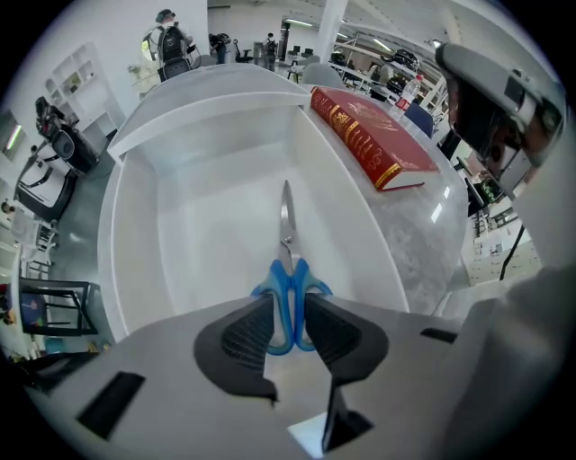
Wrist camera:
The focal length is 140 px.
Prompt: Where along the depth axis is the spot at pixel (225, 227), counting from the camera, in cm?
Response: 11.6 cm.

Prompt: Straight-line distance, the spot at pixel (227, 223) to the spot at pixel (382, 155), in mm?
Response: That's roughly 208 mm.

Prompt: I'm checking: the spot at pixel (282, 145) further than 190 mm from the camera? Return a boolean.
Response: false

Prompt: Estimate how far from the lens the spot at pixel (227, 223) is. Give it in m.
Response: I'd say 0.117 m.

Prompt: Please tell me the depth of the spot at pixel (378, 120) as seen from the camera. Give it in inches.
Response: 7.5 in.

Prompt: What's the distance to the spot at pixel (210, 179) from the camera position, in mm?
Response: 125 mm.

